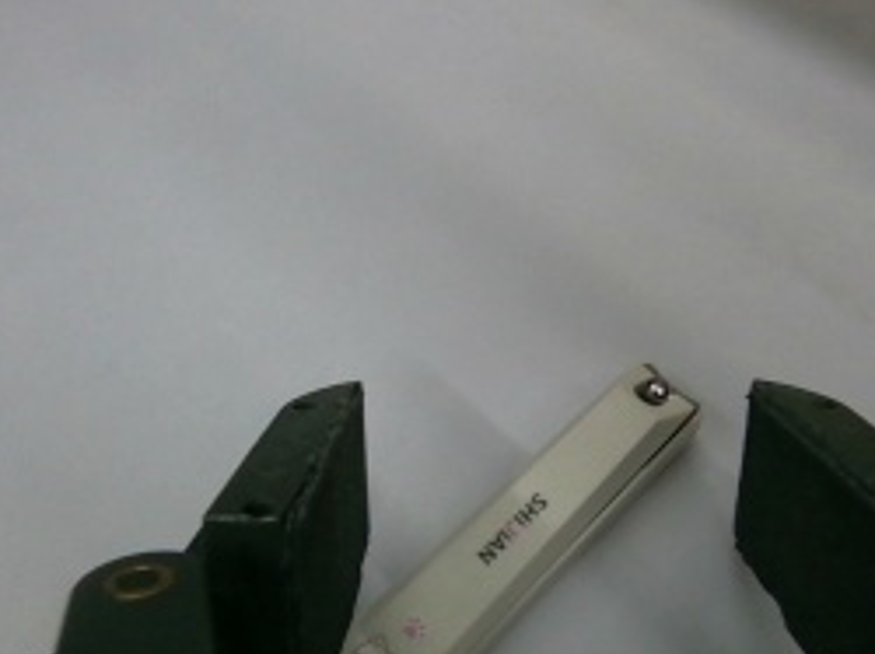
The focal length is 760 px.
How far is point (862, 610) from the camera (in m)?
0.070
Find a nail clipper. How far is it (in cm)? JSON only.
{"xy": [509, 578], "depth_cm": 9.6}
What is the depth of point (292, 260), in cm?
13.4
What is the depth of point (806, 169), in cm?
14.1
